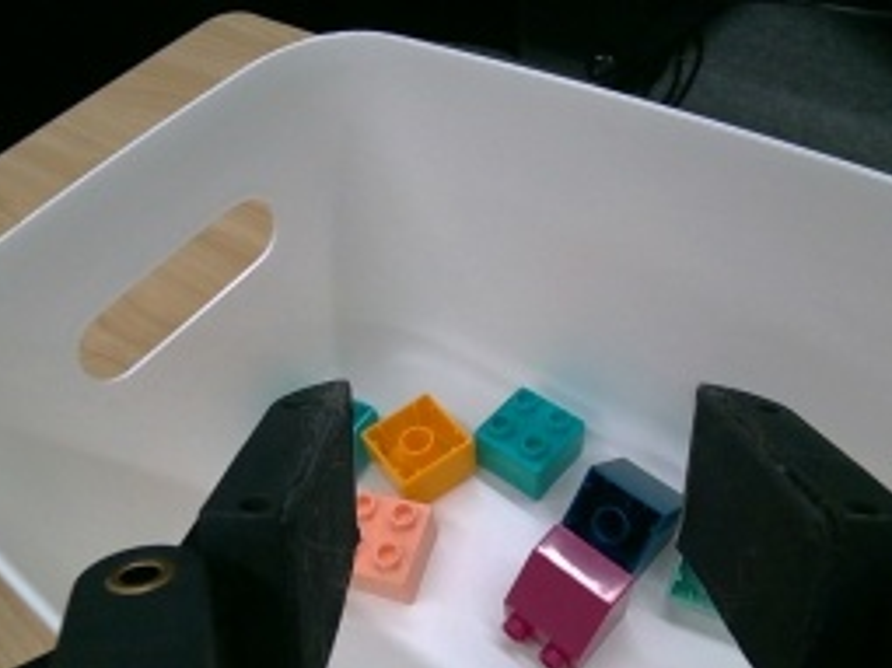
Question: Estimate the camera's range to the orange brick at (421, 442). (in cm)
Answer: Around 29.7 centimeters

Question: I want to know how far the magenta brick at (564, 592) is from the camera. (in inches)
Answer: Around 9.6 inches

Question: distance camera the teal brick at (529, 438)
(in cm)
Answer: Around 28.7 centimeters

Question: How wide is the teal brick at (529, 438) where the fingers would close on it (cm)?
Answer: Around 3.6 centimeters

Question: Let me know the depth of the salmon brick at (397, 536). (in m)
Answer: Around 0.270 meters

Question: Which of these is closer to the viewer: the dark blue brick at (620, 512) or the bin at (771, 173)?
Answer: The bin

